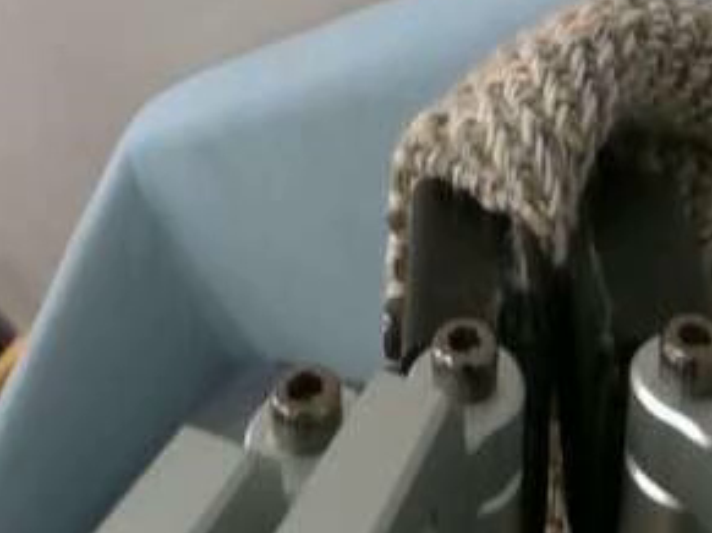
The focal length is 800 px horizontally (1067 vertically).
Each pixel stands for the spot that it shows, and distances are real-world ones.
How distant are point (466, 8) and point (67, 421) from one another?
0.841 meters

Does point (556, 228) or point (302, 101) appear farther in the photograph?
point (302, 101)

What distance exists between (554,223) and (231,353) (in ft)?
4.308

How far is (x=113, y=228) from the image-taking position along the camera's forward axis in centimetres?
130.0

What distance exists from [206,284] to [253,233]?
22.7 centimetres

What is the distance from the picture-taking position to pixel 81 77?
1.558 meters

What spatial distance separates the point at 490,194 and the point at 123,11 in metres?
1.338

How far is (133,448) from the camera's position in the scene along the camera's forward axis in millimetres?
1316

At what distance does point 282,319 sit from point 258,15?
0.335 metres

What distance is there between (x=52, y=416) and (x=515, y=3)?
2.942ft

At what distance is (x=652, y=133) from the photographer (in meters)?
0.111

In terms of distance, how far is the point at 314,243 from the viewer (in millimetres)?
1044

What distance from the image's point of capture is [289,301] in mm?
1174

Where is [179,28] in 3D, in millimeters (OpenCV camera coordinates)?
(-270, -281, 1260)

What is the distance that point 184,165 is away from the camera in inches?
47.83

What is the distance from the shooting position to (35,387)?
124.6cm

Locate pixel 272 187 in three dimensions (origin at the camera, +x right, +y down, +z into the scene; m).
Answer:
(-0.105, -0.080, 1.061)

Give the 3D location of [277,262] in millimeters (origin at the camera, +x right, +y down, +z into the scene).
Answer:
(-105, -6, 1141)

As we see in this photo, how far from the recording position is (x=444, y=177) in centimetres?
11.0
